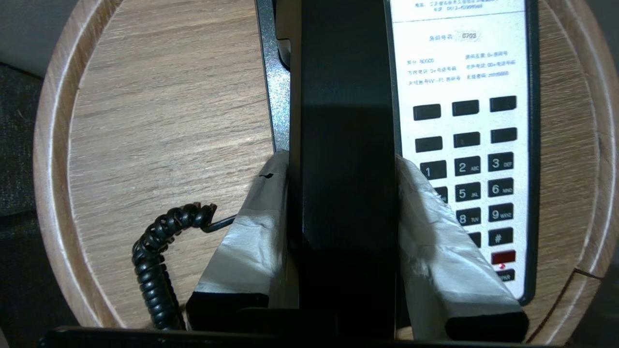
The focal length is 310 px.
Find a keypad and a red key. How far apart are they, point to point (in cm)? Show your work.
Keypad: pixel (469, 163), depth ≈ 18.2 cm
Red key: pixel (506, 256), depth ≈ 19.3 cm
Difference across the image ≈ 6.4 cm
Depth difference = 19.3 − 18.2 = 1.1 cm
Straight-line distance = √(difference across the image² + depth difference²) = √(6.4² + 1.1²) = 6.5 cm
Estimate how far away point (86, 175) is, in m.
0.211
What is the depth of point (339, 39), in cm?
10.2
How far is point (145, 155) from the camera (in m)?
0.214
